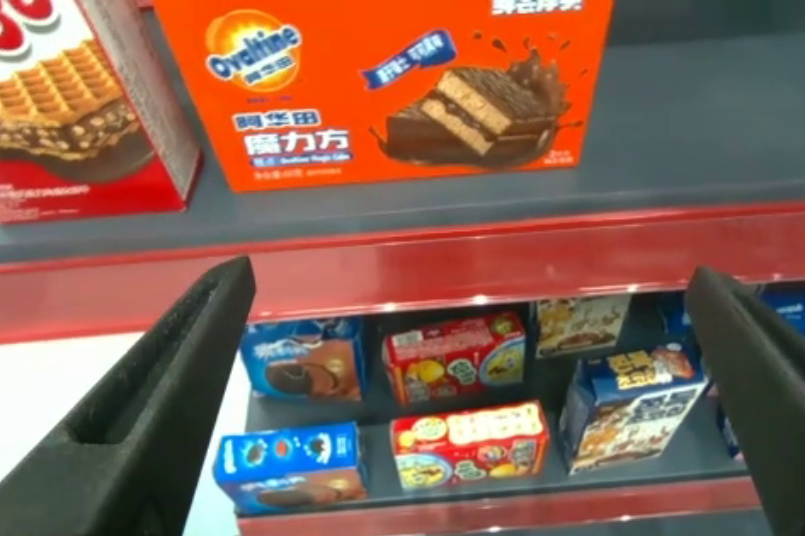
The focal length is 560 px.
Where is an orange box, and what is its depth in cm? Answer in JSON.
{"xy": [390, 85], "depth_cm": 24.6}
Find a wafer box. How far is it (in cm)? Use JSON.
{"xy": [43, 102], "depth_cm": 23.3}
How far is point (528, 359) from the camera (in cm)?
66.8
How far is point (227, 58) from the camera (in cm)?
23.3
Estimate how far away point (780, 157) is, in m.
0.28
